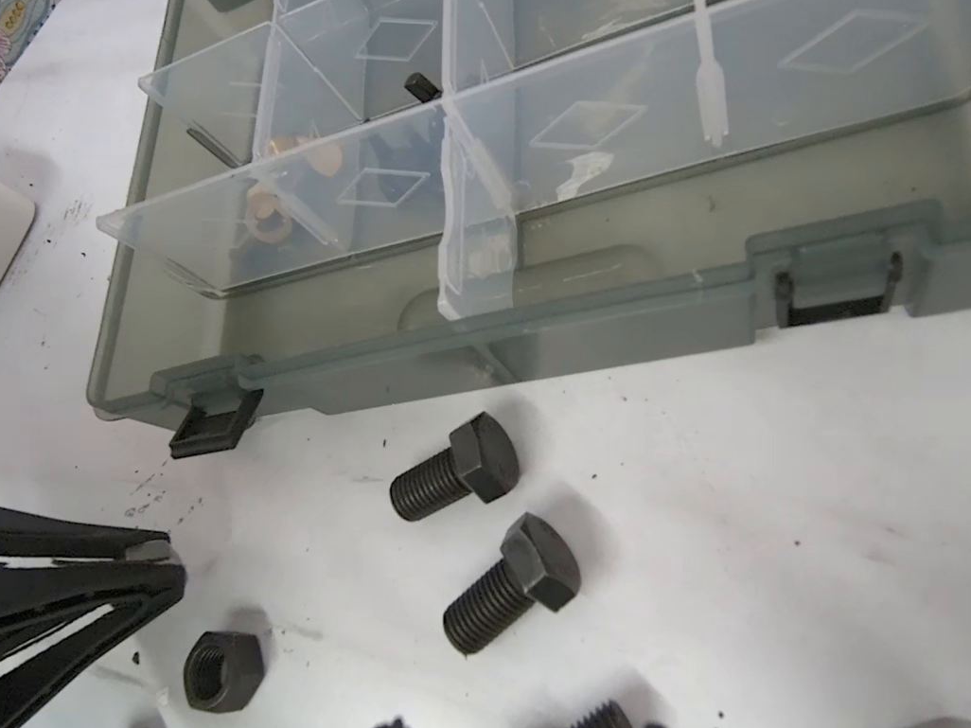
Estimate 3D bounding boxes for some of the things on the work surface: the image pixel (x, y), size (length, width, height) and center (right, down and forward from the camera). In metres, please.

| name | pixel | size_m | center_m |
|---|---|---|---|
| black hex bolt | [535, 564] | [0.043, 0.022, 0.024] | [0.009, 0.065, 0.180] |
| black hex bolt | [480, 458] | [0.042, 0.021, 0.024] | [-0.009, 0.037, 0.201] |

